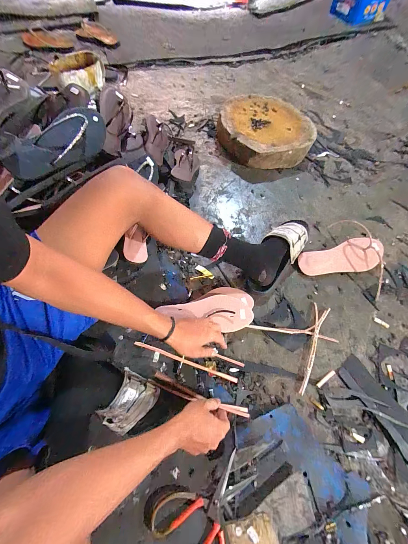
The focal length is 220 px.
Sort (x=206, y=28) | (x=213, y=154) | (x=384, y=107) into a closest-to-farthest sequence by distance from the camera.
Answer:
1. (x=213, y=154)
2. (x=384, y=107)
3. (x=206, y=28)

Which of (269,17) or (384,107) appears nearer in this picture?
(384,107)

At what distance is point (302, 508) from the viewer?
41.5cm

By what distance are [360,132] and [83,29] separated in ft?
4.51

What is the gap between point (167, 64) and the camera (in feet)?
3.51

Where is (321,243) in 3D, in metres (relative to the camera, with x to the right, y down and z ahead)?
(0.357, -0.085, 0.683)

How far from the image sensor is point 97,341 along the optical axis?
505mm

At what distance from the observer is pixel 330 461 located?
46.0 centimetres

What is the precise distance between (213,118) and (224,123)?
0.20m

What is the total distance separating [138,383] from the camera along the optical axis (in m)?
0.44

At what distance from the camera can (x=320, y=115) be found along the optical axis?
102.0 centimetres

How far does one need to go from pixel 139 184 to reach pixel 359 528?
0.77 m

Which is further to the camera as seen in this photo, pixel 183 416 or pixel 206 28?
pixel 206 28

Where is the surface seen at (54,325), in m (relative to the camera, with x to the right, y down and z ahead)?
(-0.265, 0.094, 0.392)

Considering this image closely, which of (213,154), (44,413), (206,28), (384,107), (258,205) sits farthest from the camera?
(206,28)

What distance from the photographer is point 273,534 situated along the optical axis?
1.306ft

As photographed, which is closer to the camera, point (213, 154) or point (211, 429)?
point (211, 429)

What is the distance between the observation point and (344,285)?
619 mm

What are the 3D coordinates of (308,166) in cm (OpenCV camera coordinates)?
(38.9, -39.0, 84.0)

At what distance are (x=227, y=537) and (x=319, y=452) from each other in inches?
9.12

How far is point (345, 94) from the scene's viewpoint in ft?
3.47

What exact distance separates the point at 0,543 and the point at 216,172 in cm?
87.4

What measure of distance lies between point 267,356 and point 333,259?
0.34 metres
